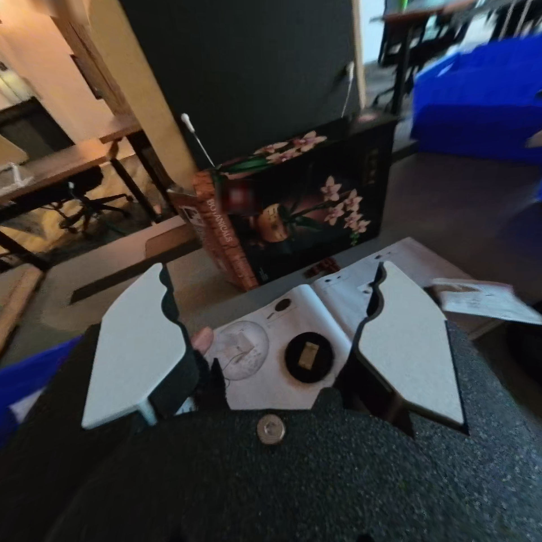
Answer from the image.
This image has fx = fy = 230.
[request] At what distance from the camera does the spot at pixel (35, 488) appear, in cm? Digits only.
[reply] 4.5
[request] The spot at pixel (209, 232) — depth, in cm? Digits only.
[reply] 30.8
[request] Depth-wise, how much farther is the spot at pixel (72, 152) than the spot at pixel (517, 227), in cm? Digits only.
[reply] 128.5
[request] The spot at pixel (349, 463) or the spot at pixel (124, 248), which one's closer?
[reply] spot at pixel (349, 463)
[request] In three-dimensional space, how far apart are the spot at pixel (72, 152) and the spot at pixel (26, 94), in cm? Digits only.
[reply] 493.3
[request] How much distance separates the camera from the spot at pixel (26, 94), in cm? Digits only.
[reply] 435.3
